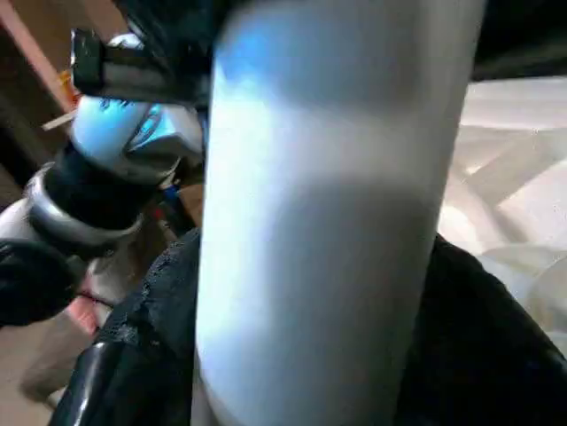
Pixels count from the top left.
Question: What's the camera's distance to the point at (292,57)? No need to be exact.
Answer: 48mm

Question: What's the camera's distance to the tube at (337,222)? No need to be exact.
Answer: 53mm

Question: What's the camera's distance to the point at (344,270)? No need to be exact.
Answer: 55mm

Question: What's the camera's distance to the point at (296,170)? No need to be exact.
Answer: 52mm

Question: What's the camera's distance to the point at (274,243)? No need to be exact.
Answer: 55mm

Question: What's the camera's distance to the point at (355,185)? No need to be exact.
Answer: 52mm

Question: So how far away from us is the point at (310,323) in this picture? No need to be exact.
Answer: 57mm

